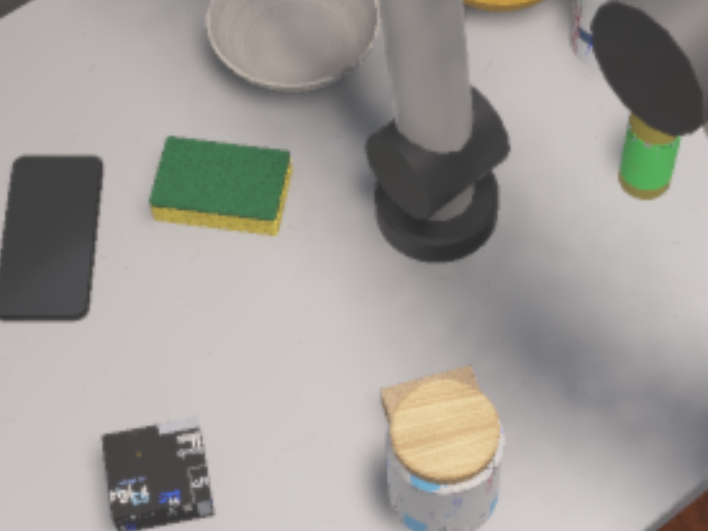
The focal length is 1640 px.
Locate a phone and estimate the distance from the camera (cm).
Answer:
(50, 237), 137.6 cm

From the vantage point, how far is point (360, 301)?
1.343 meters

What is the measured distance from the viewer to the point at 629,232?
1368 mm

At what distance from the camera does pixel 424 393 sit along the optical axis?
1169 mm

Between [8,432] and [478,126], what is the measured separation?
17.25 inches

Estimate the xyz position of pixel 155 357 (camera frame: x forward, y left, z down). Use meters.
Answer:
(1.322, 0.159, 0.074)

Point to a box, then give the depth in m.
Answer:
[157, 475], 1.234 m

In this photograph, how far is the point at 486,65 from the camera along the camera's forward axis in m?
1.465

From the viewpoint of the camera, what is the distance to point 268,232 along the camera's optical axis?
137.3 cm

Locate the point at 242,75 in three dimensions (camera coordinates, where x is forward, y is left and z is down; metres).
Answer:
(1.415, 0.095, -0.162)

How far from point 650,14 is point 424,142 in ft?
1.561

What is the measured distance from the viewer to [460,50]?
1194mm

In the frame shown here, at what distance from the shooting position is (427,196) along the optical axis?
1265 mm

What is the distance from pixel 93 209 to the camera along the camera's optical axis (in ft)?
4.558
